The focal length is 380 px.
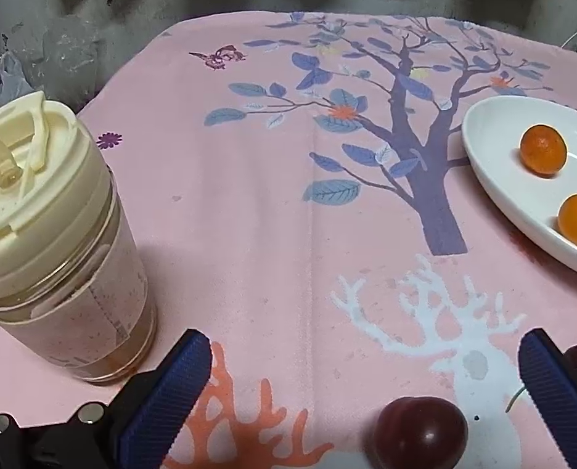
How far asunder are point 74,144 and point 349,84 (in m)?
0.32

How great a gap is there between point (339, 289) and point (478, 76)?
36.0cm

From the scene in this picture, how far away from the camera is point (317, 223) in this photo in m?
0.24

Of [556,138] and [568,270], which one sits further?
[556,138]

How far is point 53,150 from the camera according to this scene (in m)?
0.11

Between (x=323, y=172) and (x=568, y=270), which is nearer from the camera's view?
(x=568, y=270)

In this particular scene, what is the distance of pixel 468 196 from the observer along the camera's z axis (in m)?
0.25

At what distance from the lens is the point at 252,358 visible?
0.18 metres

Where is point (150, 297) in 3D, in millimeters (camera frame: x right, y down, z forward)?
(-75, 33, 192)

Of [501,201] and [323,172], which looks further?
[323,172]

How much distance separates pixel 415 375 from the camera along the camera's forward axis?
168 mm

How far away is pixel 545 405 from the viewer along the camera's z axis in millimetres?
76

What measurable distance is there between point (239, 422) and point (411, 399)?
0.249 feet

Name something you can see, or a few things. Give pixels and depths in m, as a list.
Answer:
- worktop (277, 224): 0.238 m

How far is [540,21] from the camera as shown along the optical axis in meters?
0.84

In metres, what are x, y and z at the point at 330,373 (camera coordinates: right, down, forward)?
(0.018, 0.066, 0.171)

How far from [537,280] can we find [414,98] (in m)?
0.23

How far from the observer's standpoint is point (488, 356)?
0.557 feet
